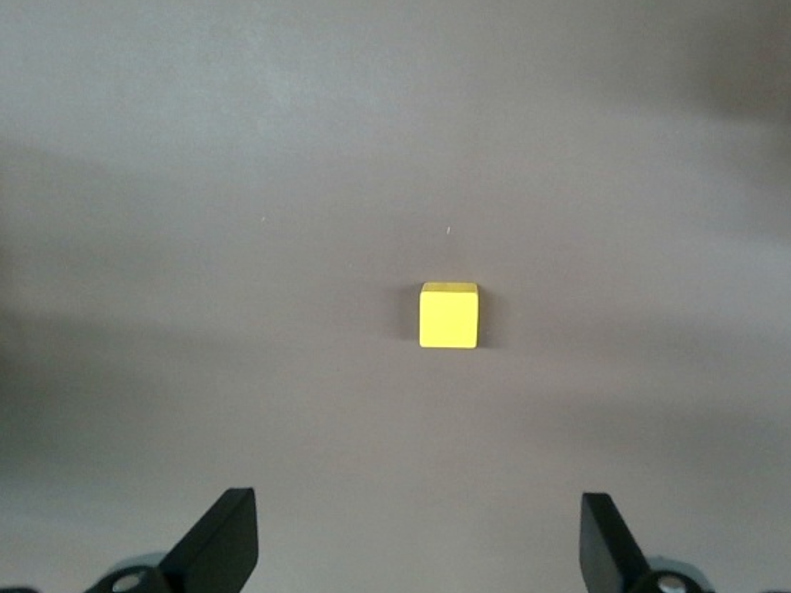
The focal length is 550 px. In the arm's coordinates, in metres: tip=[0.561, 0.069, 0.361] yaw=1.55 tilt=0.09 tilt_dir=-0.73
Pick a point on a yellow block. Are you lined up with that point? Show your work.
Yellow block: at (449, 303)
Spot straight below the gripper: (465, 307)
Gap right in the image ≈ -0.015 m
Gap up in the image ≈ 0.003 m
Image right, in the arm's axes = (cos(yaw), sin(yaw)) = (cos(1.55), sin(1.55)) = (0.021, 1.000)
Image up, in the arm's axes = (-sin(yaw), cos(yaw)) = (-1.000, 0.021)
Move = gap right × image right + gap up × image up = -0.015 × (0.021, 1.000) + 0.003 × (-1.000, 0.021) = (-0.003, -0.015) m
Goal = tip + move = (0.561, 0.069) + (-0.003, -0.015) = (0.558, 0.054) m
Length of the move = √((-0.003)² + (-0.015)²) = 0.015 m
Lined up (within 0.02 m)? 0.015 < 0.02, so yes
